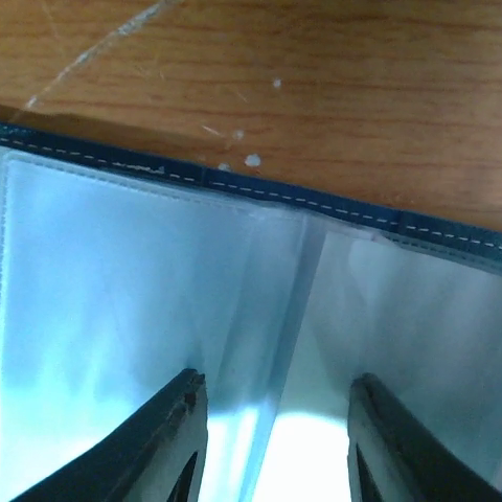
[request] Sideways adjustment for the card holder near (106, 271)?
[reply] About 0.037 m to the left, I think.
